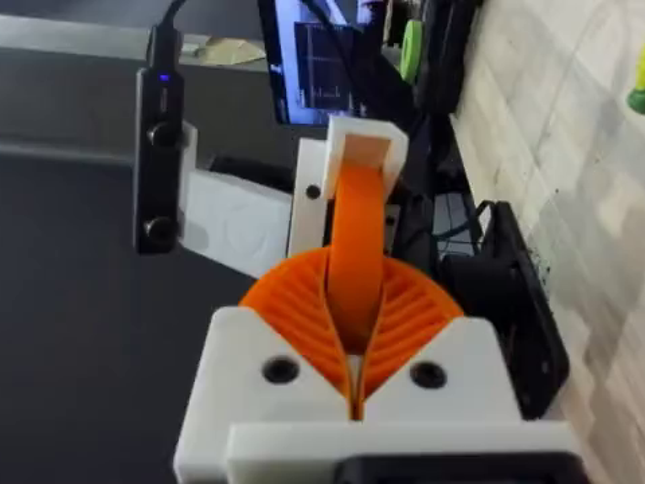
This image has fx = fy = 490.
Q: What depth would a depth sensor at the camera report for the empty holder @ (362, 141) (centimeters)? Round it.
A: It's roughly 20 cm from the lens.
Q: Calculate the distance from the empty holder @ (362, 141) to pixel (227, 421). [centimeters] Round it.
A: I get 12 cm.
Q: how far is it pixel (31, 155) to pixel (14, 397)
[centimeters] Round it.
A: Around 194 cm, point to point.
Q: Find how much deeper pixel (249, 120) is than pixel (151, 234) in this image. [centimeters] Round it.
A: by 291 cm
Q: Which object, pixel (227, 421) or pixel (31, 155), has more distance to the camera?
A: It would be pixel (31, 155).
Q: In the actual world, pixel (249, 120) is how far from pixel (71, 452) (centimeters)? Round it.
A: roughly 216 cm
